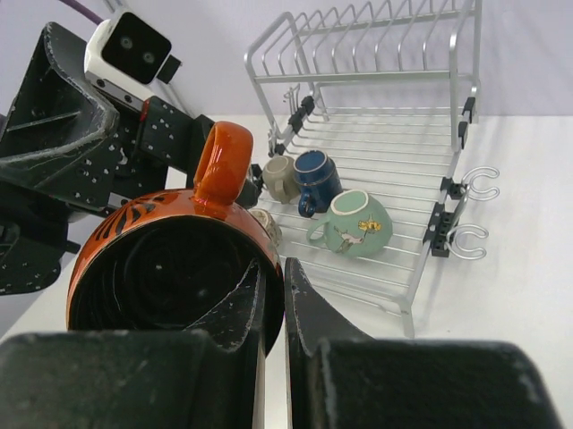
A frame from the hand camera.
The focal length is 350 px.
Question: Checking: how far is the spot at pixel [56, 98] from my camera right now?
A) 0.20 metres
B) 0.11 metres
Answer: A

Question: Looking at this photo, what's the depth of the spot at pixel [525, 340]?
A) 0.23 metres
B) 0.38 metres
Answer: B

Question: How far does the camera sit from the spot at pixel [452, 283]?
A) 0.27 metres
B) 0.16 metres
C) 0.45 metres
Answer: C

Question: Estimate the distance between the camera and the spot at pixel [367, 331].
A) 0.79 metres
B) 1.40 metres
C) 0.25 metres
D) 0.44 metres
Answer: D

Question: how far away is the spot at pixel [38, 311] from the camera in this shot
A) 0.40 metres
B) 0.68 metres
Answer: B

